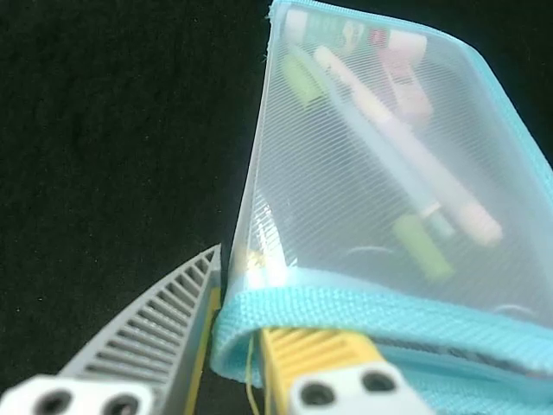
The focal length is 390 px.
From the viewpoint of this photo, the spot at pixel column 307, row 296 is 3.9 inches away.
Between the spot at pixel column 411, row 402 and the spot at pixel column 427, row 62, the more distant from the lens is the spot at pixel column 427, row 62.
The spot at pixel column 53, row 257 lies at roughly 9.6 inches from the camera.
